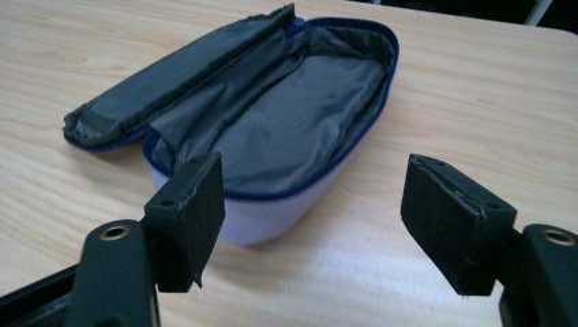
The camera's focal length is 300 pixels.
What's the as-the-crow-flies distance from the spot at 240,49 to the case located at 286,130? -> The spot at 240,49 and the case located at 286,130 are 8.1 centimetres apart.
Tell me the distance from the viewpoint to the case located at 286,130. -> The camera depth at the case located at 286,130 is 23.2 centimetres.
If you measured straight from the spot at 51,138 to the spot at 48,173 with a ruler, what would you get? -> The spot at 51,138 and the spot at 48,173 are 4.0 centimetres apart.
